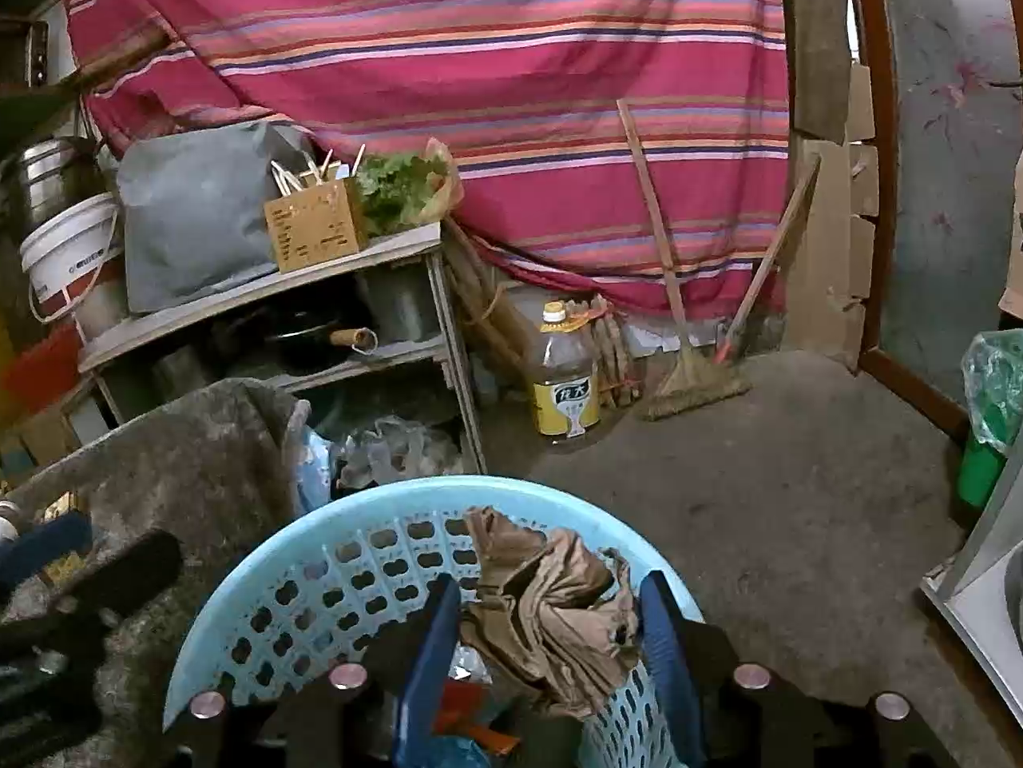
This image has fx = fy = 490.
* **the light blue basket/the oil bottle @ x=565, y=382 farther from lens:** The oil bottle.
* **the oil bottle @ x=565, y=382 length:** 32 centimeters.
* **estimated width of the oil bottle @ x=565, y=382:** 14 centimeters.
